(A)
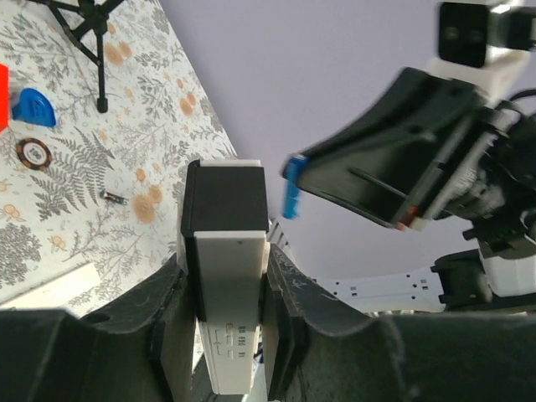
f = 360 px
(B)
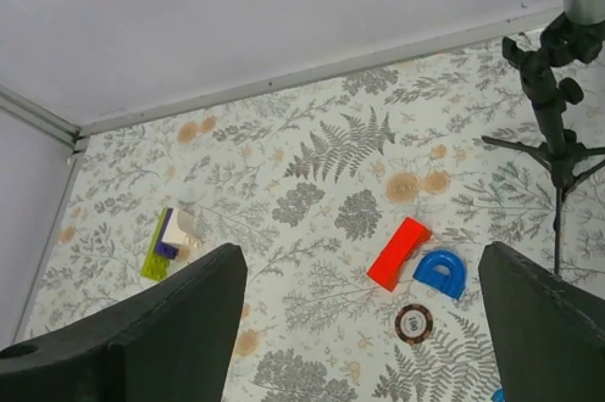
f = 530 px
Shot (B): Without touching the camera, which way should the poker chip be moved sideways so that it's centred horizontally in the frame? Left.
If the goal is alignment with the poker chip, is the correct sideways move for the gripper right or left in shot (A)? Left.
